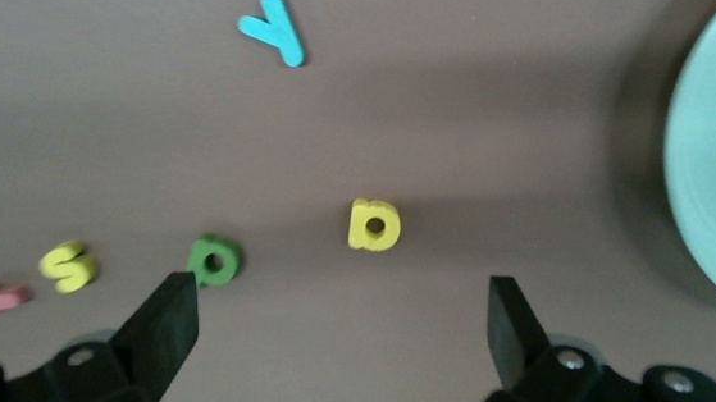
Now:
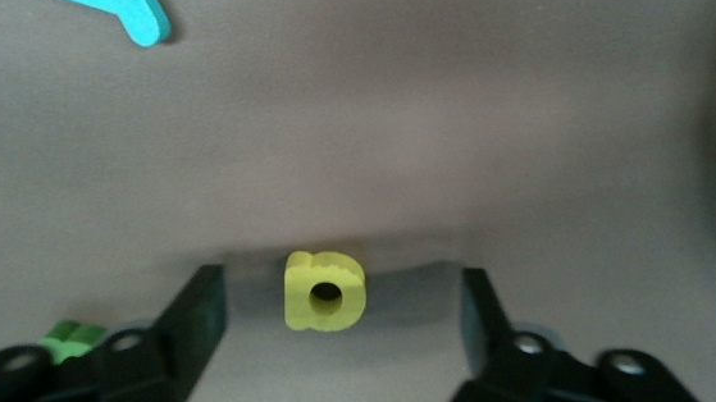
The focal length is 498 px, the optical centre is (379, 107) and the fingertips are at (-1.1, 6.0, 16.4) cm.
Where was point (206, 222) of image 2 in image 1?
[307, 175]
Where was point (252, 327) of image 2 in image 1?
[325, 247]
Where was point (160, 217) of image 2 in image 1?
[280, 170]
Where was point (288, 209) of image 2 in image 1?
[358, 170]
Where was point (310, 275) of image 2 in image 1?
[367, 212]
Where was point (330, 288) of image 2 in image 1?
[378, 221]
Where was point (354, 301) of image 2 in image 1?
[392, 231]
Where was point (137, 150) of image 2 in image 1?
[273, 127]
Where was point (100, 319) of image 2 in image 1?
[232, 233]
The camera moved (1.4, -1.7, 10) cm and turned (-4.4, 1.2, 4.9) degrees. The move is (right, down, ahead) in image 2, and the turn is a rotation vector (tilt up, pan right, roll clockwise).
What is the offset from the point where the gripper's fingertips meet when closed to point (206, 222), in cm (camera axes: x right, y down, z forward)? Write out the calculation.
In image 1: (307, 175)
Lens distortion: small
Corrected for the turn = (307, 175) rotated by (4.4, -1.2, -4.9) degrees = (301, 143)
Parallax in x = 301 - 206 = 95 px
Pixels from centre = 301 - 379 = -78 px
Depth = (focal length * move right - pixels from centre * move ahead) / parallax = (498 * 1.4 - (-78) * 10) / 95 = (697.2 - (-780)) / 95 = 1477.2 / 95 = 15.5 cm
Right of the camera = (x - centre x) * depth / focal length = (206 - 379) * 15.5 / 498 = -5.4 cm
Down from the camera = (y - centre y) * depth / focal length = (222 - 107) * 15.5 / 498 = 3.6 cm
From the fingertips = (right, down, depth) - fingertips = (-5.4, 3.6, 15.5) - (-1.1, 6.0, 16.4) = (-4.3, -2.4, -0.9) cm
Would the fingertips close on that exact spot? no
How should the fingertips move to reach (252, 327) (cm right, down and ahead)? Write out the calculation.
In image 1: (325, 247)
Lens distortion: small
Corrected for the turn = (325, 247) rotated by (4.4, -1.2, -4.9) degrees = (326, 211)
Parallax in y = 211 - 327 = -116 px
Pixels from centre = 211 - 107 = 104 px
Depth = (focal length * move down - pixels from centre * move ahead) / parallax = (498 * (-1.7) - 104 * 10) / (-116) = (-846.6 - 1040) / (-116) = -1886.6 / (-116) = 16.3 cm
Right of the camera = (x - centre x) * depth / focal length = (252 - 379) * 16.3 / 498 = -4.2 cm
Down from the camera = (y - centre y) * depth / focal length = (327 - 107) * 16.3 / 498 = 7.2 cm
From the fingertips = (right, down, depth) - fingertips = (-4.2, 7.2, 16.3) - (-1.1, 6.0, 16.4) = (-3.1, 1.2, -0.1) cm
Would the fingertips close on that exact spot? maybe
